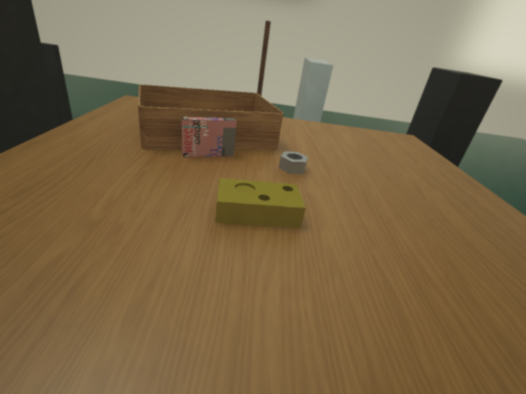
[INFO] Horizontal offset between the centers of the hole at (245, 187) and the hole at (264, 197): 0.027 m
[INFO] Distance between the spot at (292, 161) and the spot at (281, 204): 0.138 m
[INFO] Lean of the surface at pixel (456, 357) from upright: 90°
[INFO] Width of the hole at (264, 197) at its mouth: 0.013 m
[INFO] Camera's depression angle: 30°
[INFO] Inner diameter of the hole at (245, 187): 0.023 m
